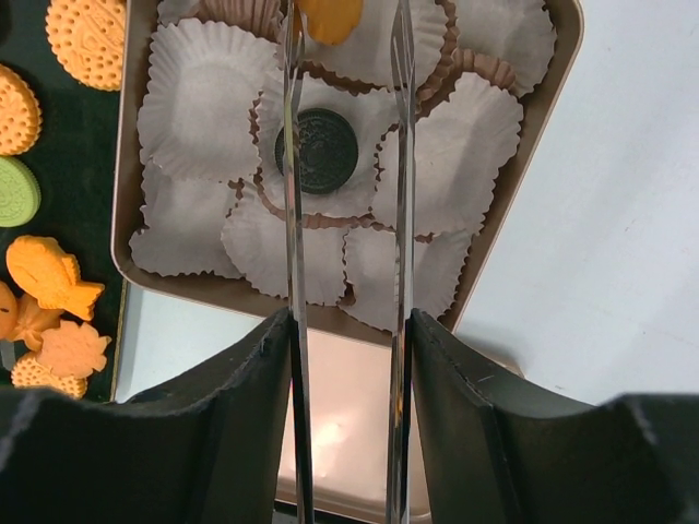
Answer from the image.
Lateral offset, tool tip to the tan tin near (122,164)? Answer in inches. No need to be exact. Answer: The sideways correction needed to align the end effector with the tan tin near (122,164) is 4 inches to the left.
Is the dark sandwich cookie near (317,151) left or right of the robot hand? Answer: Relative to the end effector, the dark sandwich cookie near (317,151) falls on the left.
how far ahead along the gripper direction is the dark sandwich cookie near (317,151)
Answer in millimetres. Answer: The gripper's remaining advance to be level with the dark sandwich cookie near (317,151) is 115 millimetres.
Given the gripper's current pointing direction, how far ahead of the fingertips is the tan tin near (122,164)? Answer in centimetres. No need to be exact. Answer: Measured along the approach axis, the fingertips are short of the tan tin near (122,164) by 8 centimetres.
